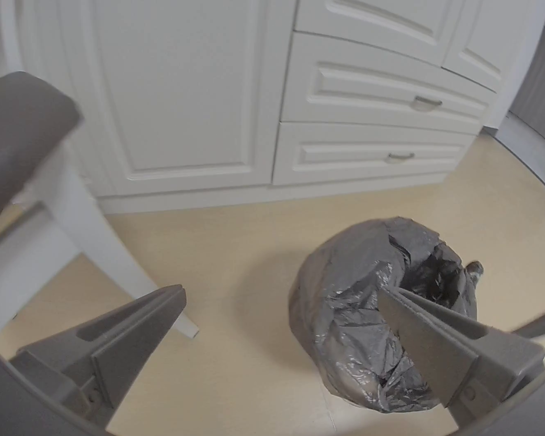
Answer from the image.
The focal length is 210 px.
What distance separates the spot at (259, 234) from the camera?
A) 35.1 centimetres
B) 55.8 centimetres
B
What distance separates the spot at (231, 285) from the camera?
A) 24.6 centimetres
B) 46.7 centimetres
B
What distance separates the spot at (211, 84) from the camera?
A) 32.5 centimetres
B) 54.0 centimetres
A
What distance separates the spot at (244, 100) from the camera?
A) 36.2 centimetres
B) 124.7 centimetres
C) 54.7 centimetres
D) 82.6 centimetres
A
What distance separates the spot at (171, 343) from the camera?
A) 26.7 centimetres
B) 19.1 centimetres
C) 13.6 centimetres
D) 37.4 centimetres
D
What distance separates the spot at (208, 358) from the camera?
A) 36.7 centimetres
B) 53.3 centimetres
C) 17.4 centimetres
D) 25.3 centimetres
A
